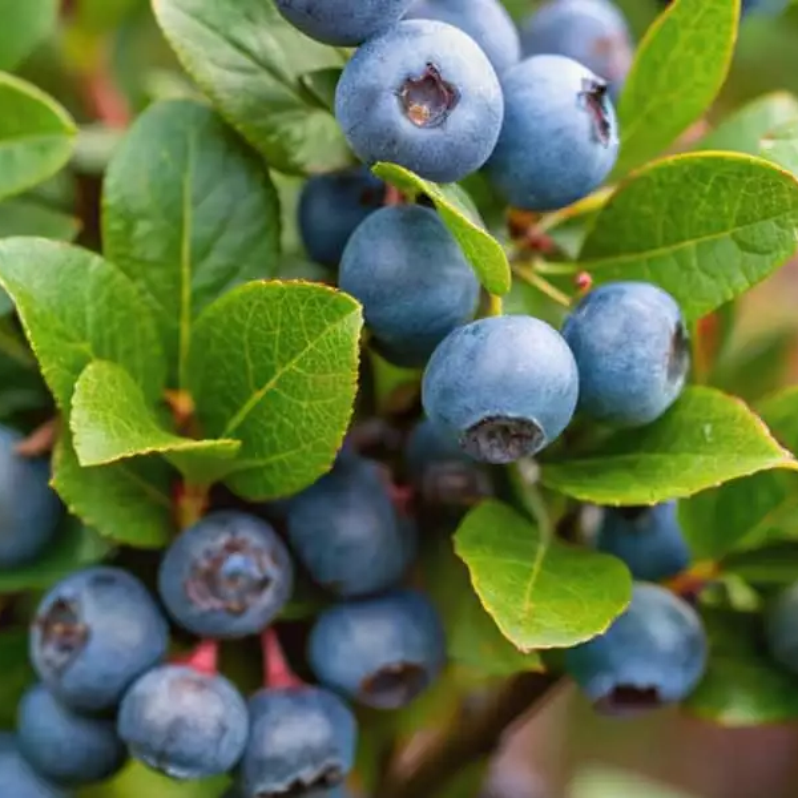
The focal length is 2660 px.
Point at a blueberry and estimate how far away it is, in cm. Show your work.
Location: (422, 100)
Opposite edges: (346, 68), (496, 134)
Apparent size = sqrt((496 - 346)^2 + (134 - 68)^2) = 164 px
Actual size: about 1.3 cm
Distance from the camera = focal length * actual size / apparent size = 2660 * 1.3 / 164 = 21.1 cm
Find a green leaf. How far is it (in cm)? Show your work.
Location: (186, 218)
Opposite edges: (185, 100), (190, 383)
Apparent size = sqrt((190 - 185)^2 + (383 - 100)^2) = 283 px
Actual size: about 2.5 cm
Distance from the camera = focal length * actual size / apparent size = 2660 * 2.5 / 283 = 23.5 cm
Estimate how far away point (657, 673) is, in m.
0.238
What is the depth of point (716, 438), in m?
0.218
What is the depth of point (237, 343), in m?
0.221
